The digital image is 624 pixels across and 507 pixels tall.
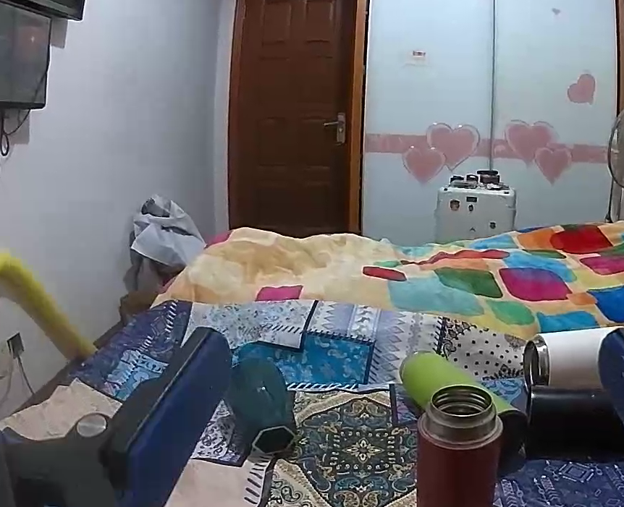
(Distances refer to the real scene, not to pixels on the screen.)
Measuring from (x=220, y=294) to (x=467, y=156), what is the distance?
1760 millimetres

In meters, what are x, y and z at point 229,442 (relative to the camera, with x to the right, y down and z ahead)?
(-0.096, 0.202, 0.443)

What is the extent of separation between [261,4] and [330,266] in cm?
247.2

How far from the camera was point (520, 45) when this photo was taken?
6.594 ft

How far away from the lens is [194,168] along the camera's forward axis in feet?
8.792

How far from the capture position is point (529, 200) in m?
2.201

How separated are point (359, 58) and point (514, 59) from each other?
0.843 metres

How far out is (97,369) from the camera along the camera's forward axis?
717 millimetres

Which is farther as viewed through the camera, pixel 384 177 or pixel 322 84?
pixel 322 84

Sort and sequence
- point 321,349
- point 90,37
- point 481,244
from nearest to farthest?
point 321,349
point 481,244
point 90,37

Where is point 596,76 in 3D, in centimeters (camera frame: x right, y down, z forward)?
(155.3, -98.4, 196.4)

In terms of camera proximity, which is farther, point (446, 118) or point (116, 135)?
point (446, 118)

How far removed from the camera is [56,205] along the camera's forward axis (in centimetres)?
139.5

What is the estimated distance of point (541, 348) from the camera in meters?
0.452

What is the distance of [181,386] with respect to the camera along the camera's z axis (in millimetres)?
99

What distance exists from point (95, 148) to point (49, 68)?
425 millimetres

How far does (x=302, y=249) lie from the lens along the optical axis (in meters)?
1.118

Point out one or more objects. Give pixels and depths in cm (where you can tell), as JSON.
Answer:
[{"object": "green cup", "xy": [452, 381]}, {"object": "red flask", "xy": [458, 466], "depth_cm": 26.3}, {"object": "colourful quilt", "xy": [560, 273], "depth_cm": 97.2}, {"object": "white cup", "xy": [572, 361], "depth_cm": 42.9}, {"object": "black cup", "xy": [574, 422], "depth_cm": 35.2}, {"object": "yellow foam tube", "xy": [43, 301], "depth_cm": 128.7}]
